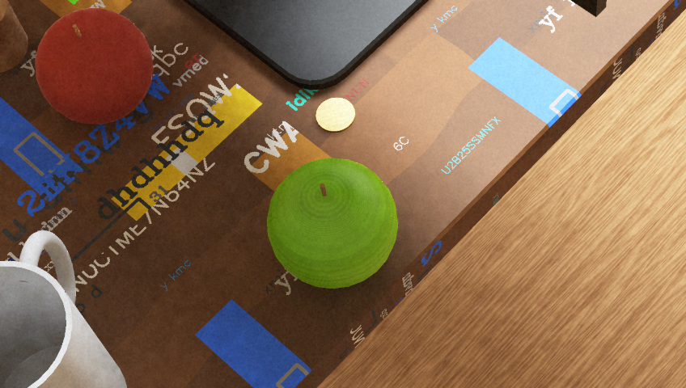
distance camera the coin @ (335, 115)
a. 0.859 m
b. 0.516 m
a.
More than 0.04 m wide: is that true of the coin @ (335, 115)?
a. Yes
b. No
b.
Range to the mug @ (45, 325)?
a. 1.481 m
b. 0.779 m
c. 0.410 m
d. 0.216 m
b.
